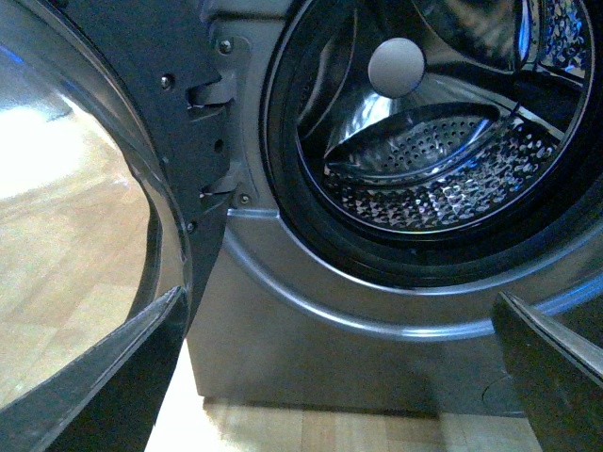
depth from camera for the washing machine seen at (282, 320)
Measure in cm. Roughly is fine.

The depth is 50 cm.

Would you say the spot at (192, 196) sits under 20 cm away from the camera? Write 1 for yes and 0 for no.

0

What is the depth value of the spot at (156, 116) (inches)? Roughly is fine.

I'd estimate 10 in.

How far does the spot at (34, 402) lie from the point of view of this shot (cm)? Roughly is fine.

Depth: 6 cm.

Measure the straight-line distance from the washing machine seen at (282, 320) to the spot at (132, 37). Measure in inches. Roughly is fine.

It's about 15 in.

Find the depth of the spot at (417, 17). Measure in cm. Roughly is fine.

Estimated at 67 cm.

